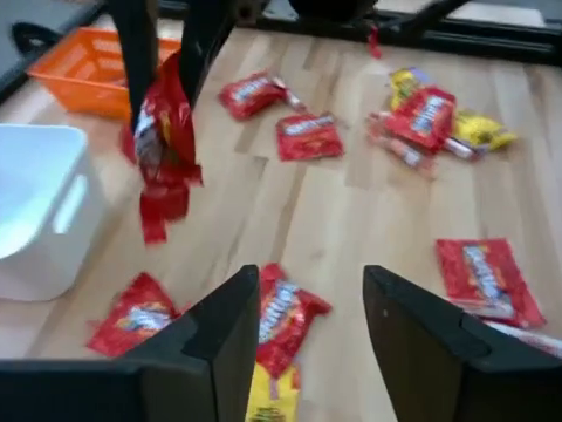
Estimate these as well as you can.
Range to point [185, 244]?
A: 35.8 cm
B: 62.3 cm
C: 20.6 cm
A: 35.8 cm
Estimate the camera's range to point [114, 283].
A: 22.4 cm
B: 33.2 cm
B: 33.2 cm
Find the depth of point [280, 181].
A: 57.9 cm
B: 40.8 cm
B: 40.8 cm
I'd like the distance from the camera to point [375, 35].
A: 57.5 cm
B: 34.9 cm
A: 57.5 cm
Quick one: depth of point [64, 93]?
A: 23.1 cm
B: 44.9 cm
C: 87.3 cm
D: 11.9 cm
B: 44.9 cm
